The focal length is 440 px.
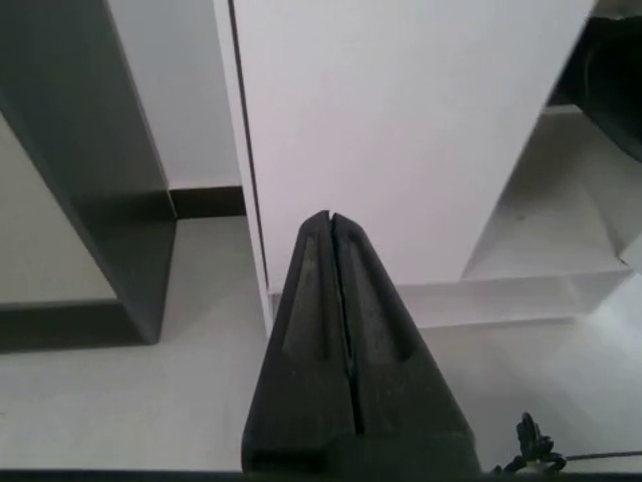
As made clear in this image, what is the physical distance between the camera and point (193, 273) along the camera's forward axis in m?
0.697

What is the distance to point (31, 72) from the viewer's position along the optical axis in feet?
1.120

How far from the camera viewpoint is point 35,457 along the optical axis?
1.700ft

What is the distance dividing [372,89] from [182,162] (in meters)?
0.439

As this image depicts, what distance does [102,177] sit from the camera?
46.5 cm

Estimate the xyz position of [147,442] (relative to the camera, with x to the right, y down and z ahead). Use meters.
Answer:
(-0.218, 0.254, 0.534)

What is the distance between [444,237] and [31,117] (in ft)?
1.309

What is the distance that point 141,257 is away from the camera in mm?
575

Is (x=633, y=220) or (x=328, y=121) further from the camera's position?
(x=633, y=220)

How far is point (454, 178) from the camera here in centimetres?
40.7

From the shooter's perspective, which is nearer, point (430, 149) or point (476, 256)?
point (430, 149)

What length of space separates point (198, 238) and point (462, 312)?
0.439 meters

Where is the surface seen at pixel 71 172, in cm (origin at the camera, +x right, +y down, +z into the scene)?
(-23.5, -6.5, 39.8)

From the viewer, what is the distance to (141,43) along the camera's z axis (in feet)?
1.763

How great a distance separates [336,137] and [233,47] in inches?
4.19

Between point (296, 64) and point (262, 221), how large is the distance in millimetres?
167

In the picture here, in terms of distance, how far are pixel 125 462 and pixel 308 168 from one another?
42.9 centimetres

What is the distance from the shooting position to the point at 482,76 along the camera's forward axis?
0.329m

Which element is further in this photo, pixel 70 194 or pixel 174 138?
pixel 174 138

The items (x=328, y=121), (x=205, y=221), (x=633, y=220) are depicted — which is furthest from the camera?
(x=205, y=221)

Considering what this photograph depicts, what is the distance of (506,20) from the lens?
298 mm

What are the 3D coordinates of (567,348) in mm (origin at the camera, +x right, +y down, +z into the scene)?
(351, 154, 640)

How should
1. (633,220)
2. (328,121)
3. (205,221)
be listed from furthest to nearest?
(205,221)
(633,220)
(328,121)
